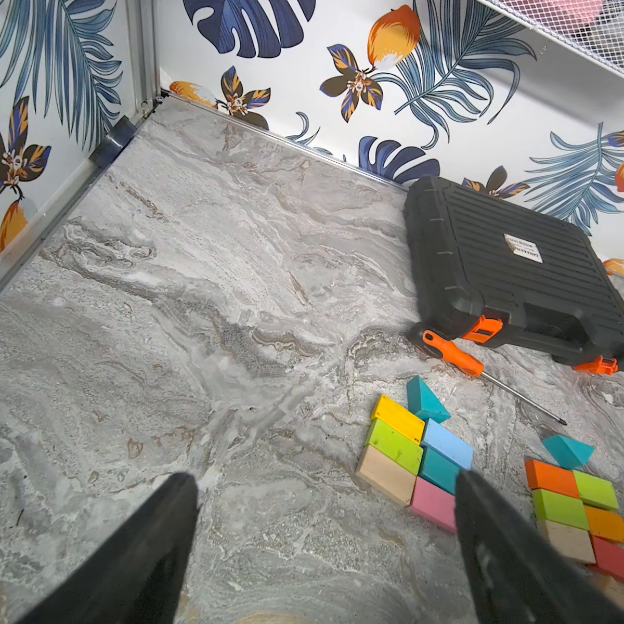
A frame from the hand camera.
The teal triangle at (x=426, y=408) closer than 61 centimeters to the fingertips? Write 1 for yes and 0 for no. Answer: 1
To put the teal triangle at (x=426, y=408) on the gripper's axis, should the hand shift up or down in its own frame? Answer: down
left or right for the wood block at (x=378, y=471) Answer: right
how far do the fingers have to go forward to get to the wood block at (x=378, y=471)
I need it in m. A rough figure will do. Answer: 0.18 meters
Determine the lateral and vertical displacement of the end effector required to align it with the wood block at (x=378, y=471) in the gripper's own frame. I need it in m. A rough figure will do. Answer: 0.05 meters to the right; 0.23 meters down
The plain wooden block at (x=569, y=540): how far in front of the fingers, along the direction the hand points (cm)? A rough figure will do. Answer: 17 centimeters
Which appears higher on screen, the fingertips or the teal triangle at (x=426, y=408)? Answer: the teal triangle at (x=426, y=408)
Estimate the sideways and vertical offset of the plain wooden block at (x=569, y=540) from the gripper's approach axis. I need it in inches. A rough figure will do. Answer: 11 inches to the right; 12 inches down
